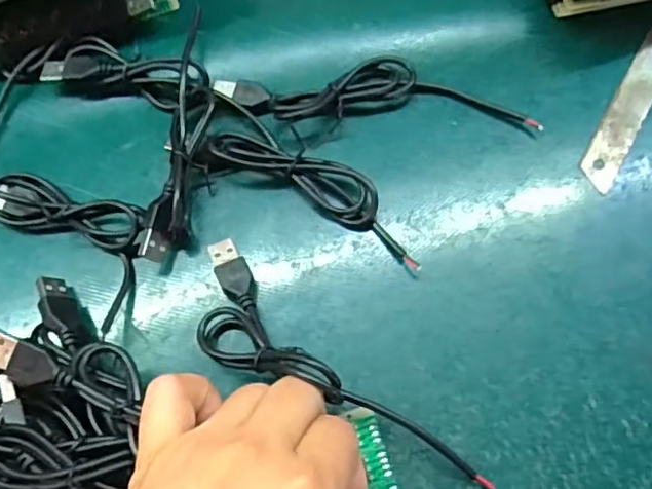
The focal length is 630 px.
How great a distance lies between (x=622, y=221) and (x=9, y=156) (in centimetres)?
29.9

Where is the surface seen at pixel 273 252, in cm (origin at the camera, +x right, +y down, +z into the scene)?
(-2.4, 0.4, 28.7)

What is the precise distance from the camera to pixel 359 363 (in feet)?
0.878

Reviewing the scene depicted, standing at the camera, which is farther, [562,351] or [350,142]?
[350,142]

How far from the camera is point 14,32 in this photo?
34.5 centimetres

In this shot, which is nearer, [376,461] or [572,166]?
[376,461]

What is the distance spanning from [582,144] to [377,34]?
0.388ft

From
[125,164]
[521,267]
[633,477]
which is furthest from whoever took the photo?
[125,164]

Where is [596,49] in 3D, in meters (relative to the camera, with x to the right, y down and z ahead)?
(0.138, -0.100, 0.319)

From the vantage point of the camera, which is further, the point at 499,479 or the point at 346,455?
the point at 499,479

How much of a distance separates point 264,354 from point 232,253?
0.185ft

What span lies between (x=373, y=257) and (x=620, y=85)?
153mm

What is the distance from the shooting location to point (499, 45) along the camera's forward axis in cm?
32.4

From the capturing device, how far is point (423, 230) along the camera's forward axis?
0.289 metres

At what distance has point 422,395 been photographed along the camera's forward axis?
264mm

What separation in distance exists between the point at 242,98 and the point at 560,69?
162 mm

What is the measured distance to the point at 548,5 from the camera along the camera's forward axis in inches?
12.87

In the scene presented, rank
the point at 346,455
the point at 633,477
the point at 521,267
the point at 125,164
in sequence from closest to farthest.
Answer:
the point at 346,455 < the point at 633,477 < the point at 521,267 < the point at 125,164

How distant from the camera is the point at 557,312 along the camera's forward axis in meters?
0.272

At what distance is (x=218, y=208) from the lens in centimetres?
30.2

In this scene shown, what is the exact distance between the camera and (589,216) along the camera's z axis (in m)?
0.286

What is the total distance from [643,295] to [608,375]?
0.133ft

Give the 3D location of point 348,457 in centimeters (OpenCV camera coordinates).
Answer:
(0.8, 7.1, 20.7)
